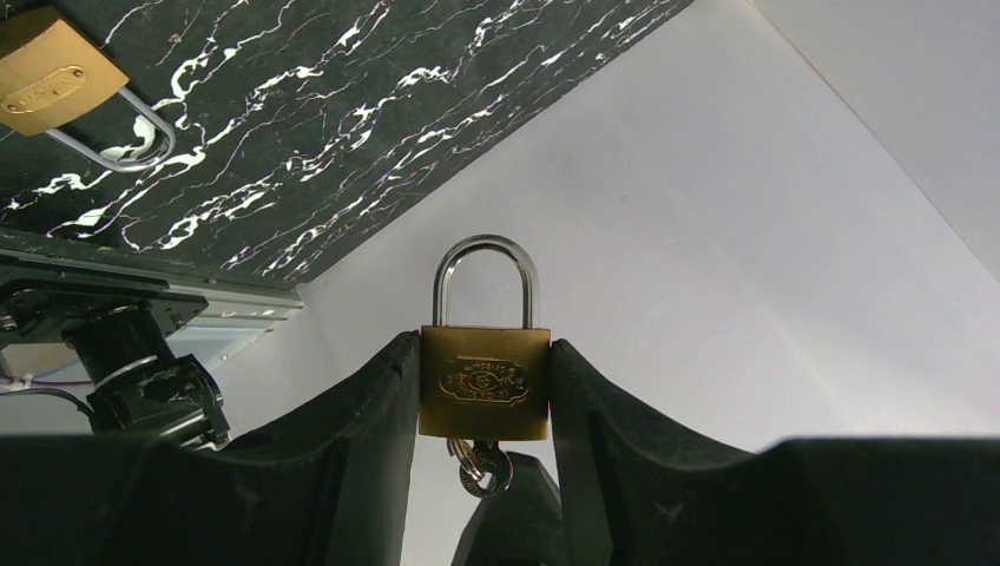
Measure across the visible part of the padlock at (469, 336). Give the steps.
True size: about 3.6 cm
Opposite edges: (421, 335), (549, 339)
Size in pixels = sqrt((549 - 421)^2 + (339 - 335)^2) = 128 px
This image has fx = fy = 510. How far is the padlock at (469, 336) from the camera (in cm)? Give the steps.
Distance = focal length * true size / size in pixels = 510 * 3.6 / 128 = 14.3 cm
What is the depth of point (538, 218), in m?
0.685
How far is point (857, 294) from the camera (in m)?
0.625
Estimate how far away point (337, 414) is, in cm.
8.8
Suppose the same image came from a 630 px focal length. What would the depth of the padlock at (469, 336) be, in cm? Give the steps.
Distance = focal length * true size / size in pixels = 630 * 3.6 / 128 = 17.7 cm
